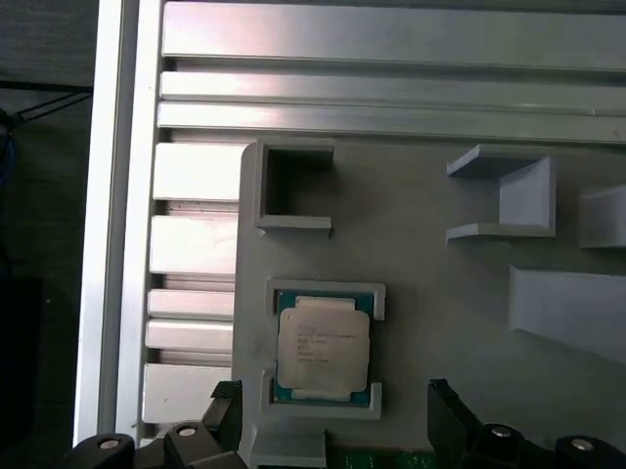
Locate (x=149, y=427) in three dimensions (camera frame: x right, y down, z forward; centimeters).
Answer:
(-8.6, 10.1, 20.6)

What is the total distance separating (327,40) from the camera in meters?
0.211

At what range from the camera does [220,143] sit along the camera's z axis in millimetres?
212

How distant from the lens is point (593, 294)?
0.454 feet

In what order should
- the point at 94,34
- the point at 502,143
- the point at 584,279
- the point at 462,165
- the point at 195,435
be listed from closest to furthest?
the point at 195,435
the point at 584,279
the point at 462,165
the point at 502,143
the point at 94,34

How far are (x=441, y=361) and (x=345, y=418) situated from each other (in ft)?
0.185

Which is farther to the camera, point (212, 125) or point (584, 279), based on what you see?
point (212, 125)

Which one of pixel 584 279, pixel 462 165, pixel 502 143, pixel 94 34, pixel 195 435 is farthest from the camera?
pixel 94 34

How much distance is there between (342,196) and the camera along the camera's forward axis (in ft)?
0.658

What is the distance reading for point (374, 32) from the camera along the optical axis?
21.0 cm

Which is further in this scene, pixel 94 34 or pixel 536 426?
pixel 94 34

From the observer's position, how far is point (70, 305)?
3.415ft

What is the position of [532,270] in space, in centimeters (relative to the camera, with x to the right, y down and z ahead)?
(10.8, 1.5, 18.8)

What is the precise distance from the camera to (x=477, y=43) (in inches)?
8.23

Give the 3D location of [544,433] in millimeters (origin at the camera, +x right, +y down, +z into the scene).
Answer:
(118, 99, 194)

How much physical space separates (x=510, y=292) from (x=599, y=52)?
0.140 m

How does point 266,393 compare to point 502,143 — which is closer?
point 266,393

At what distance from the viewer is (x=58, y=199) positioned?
3.479 feet

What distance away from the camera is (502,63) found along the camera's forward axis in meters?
0.208

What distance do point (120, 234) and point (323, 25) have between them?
0.158m

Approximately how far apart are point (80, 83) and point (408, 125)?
119.0cm

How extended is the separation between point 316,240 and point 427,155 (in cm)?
7.3

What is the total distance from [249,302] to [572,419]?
0.571 ft
